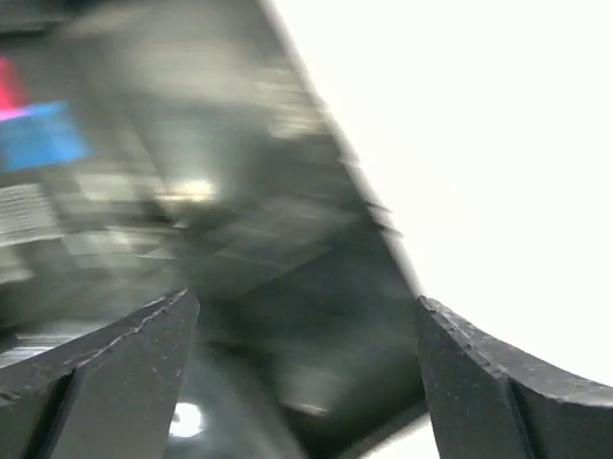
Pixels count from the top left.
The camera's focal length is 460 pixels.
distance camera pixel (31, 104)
Approximately 26.9 cm.

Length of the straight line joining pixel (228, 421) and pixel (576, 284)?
Around 27.8 cm, point to point.

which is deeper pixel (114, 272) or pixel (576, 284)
Pixel (576, 284), I'd say.

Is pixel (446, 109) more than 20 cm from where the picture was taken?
Yes.

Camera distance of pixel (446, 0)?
Looks like 30.7 cm.

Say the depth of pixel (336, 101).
About 30.0 cm from the camera.

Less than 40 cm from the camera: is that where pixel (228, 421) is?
Yes.

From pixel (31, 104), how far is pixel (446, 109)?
roughly 25.7 cm

